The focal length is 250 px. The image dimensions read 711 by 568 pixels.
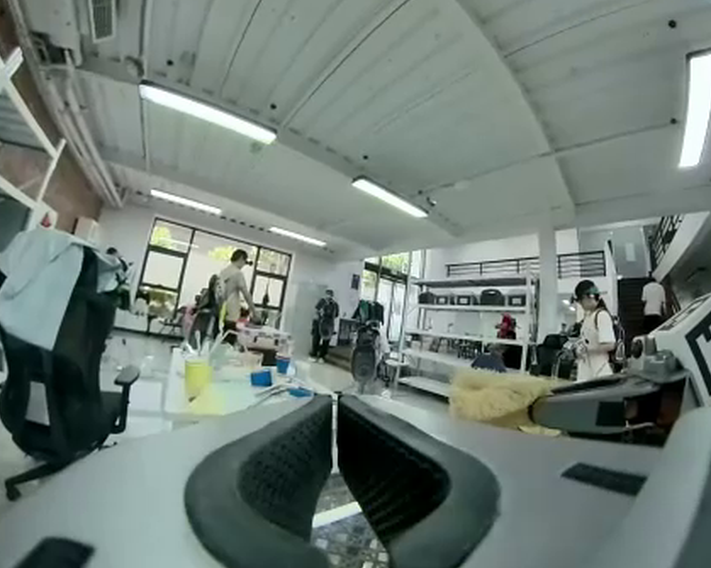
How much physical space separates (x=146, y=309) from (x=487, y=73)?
19.679 ft

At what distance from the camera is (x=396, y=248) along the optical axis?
16.541 feet

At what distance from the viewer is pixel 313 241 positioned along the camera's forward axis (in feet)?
16.362

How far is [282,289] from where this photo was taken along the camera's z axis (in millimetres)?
5315

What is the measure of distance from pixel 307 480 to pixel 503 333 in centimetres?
387.9

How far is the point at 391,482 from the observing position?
72 millimetres

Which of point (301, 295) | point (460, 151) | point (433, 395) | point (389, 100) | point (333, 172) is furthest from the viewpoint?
point (301, 295)

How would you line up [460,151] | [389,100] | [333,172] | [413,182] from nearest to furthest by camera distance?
1. [389,100]
2. [460,151]
3. [333,172]
4. [413,182]

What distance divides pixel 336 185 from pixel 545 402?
358.0cm

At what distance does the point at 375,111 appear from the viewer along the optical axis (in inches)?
79.34

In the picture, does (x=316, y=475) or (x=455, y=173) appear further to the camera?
(x=455, y=173)

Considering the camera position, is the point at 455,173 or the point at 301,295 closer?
the point at 455,173

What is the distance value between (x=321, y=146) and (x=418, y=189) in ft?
4.736

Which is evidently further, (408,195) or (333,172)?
(408,195)

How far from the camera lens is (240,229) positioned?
198.91 inches

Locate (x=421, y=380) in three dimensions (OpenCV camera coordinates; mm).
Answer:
(1102, 1599, 4083)

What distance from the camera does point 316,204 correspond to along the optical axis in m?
4.069

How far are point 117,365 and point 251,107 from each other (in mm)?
3363

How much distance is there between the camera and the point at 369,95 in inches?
72.69

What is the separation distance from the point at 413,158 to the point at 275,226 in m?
3.077

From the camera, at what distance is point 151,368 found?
266.2cm

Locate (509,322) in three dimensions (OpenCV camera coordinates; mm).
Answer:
(2144, 555, 3306)

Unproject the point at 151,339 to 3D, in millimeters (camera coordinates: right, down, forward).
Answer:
(-3749, 1104, 3876)
